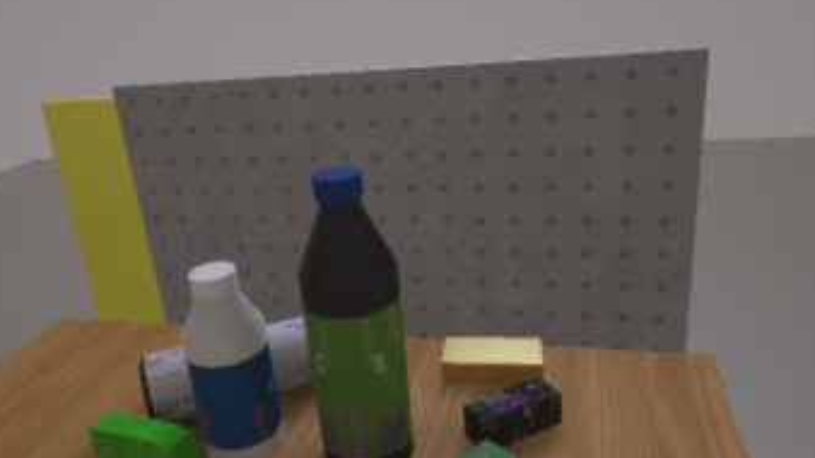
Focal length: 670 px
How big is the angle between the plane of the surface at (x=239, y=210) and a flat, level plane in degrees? 90
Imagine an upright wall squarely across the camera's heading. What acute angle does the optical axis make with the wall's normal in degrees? 20
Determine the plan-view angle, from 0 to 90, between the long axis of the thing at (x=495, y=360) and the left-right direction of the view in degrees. 8
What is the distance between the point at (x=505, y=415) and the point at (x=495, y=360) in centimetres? 8
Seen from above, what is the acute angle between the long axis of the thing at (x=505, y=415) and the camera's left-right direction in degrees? 28
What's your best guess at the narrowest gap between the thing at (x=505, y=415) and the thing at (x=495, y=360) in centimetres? 3
